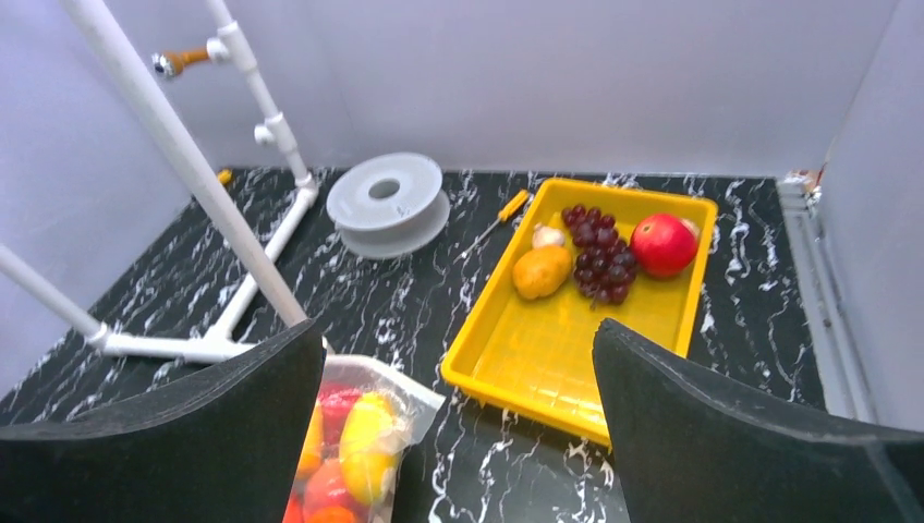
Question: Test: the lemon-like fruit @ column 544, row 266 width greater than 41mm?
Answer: Yes.

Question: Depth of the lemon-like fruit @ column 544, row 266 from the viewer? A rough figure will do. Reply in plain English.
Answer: Looks like 624mm.

